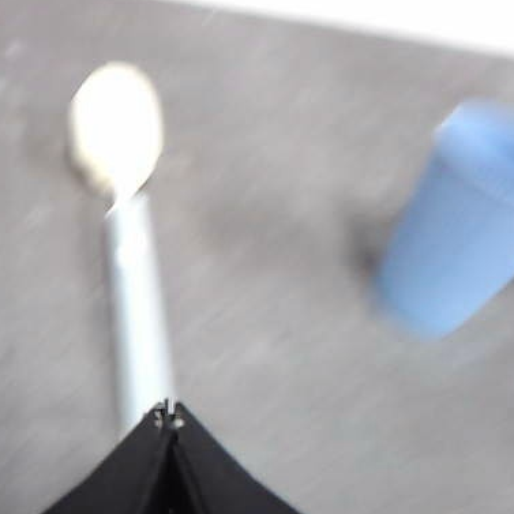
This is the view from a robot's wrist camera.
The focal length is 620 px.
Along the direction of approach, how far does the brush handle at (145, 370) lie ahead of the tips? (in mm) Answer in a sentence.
Along where the gripper points, the separation between its tips and the brush handle is 154 millimetres.

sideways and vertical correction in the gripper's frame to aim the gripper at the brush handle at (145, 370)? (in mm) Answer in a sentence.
The in-plane displacement from the gripper axis to the brush handle at (145, 370) amounts to 11 millimetres left and 66 millimetres down.

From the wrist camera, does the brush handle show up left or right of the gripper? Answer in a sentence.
In this image, the brush handle sits on the gripper's left.

